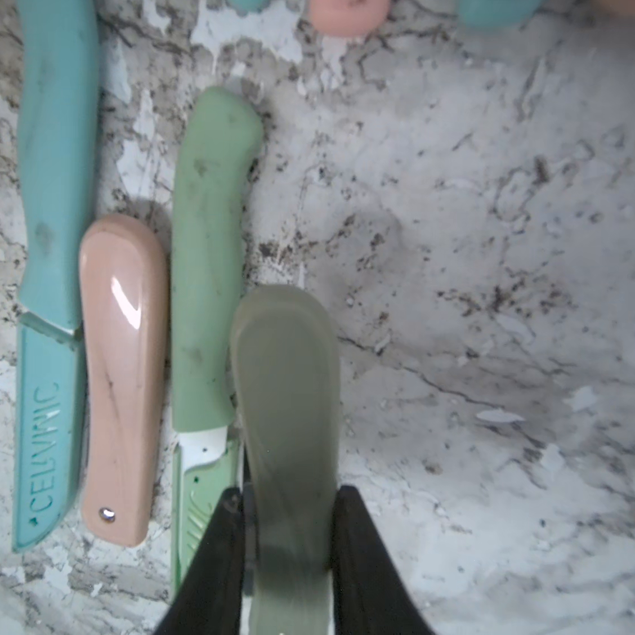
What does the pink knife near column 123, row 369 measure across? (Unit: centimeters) 2
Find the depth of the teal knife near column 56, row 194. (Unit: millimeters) 97
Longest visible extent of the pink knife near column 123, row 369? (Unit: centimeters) 10
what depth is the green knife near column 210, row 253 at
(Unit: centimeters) 10
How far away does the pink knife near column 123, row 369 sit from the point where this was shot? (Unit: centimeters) 11
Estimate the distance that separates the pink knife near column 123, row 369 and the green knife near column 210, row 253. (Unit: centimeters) 4
